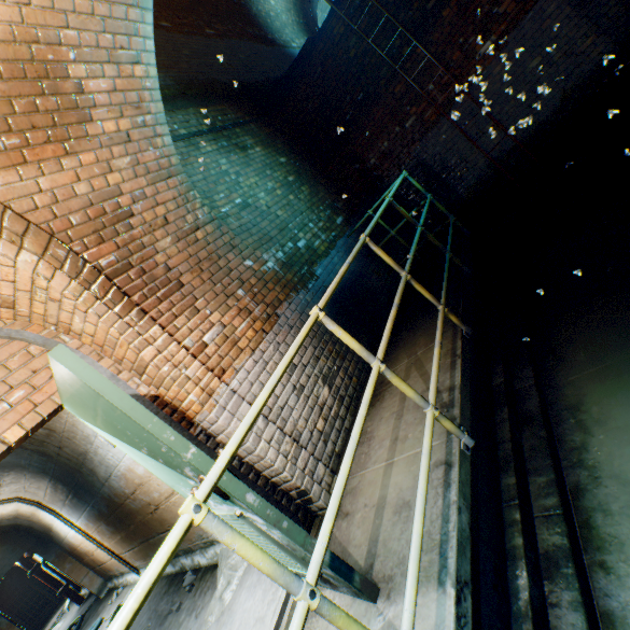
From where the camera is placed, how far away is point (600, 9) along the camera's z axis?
199 inches

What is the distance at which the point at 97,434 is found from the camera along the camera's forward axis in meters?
3.38

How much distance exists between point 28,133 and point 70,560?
33.8 feet

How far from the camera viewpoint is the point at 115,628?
2.86 feet

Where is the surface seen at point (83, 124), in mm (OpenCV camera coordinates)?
(-1762, -1447, 2575)

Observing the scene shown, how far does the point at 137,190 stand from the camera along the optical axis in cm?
305

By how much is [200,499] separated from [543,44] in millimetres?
7579

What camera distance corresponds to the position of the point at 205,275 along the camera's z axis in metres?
3.51

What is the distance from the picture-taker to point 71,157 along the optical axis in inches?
99.3

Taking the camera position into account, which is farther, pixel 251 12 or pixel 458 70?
pixel 251 12

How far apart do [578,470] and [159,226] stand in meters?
3.96

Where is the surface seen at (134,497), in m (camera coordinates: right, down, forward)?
(-2.17, 2.18, 4.04)

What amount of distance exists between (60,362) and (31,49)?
2077 mm

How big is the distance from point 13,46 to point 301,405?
3340 mm

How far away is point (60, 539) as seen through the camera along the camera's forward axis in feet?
24.7

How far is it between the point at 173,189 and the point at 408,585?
3.61 m

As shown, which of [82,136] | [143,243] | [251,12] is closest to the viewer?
[82,136]

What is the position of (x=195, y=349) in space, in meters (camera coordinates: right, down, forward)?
(-1.07, 0.31, 3.04)

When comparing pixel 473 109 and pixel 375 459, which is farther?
pixel 473 109

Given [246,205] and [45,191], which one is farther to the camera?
[246,205]

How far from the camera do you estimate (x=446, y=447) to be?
227 cm

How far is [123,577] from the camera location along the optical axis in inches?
284

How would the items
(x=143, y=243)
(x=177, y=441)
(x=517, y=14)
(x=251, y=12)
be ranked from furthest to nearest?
(x=251, y=12)
(x=517, y=14)
(x=143, y=243)
(x=177, y=441)
